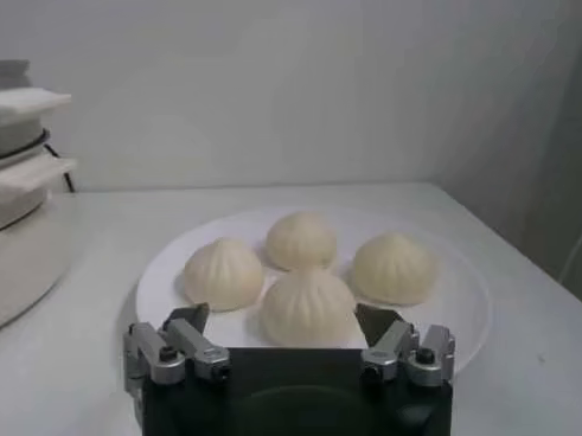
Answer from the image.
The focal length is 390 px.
Estimate depth: the spot at (251, 267). (Unit: mm)
=> 361
I'd like the distance from the camera to the spot at (261, 324). (Unit: mm)
=> 344
Tell me how far into the scene the spot at (294, 232) sits, measured from the camera. (Unit: mm)
=> 412
closest to cam between the spot at (445, 236) and the spot at (192, 283)?
=> spot at (192, 283)
Let me check the distance from the spot at (294, 232) to the spot at (445, 236). (Unit: mm)
=> 240
Looking at this photo, what's the depth of the spot at (524, 365) in mm?
=> 325
i need the depth for the spot at (230, 199)
(Unit: mm)
=> 654
